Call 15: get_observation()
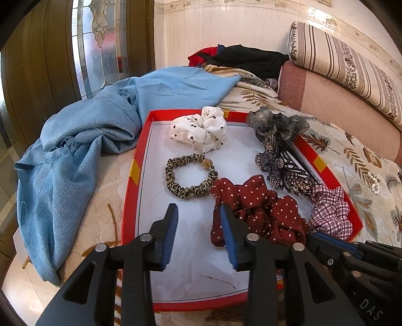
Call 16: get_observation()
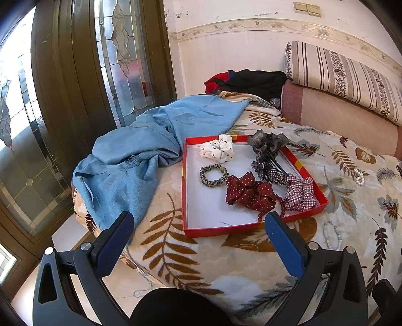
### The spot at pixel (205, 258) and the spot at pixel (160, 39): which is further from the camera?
the spot at pixel (160, 39)

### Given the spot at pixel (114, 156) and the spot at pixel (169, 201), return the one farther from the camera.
the spot at pixel (114, 156)

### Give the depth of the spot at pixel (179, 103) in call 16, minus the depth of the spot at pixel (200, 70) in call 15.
7.0 in

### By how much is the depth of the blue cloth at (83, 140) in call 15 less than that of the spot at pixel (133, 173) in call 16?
4.6 in

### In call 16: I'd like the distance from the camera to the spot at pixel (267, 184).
10.0 in

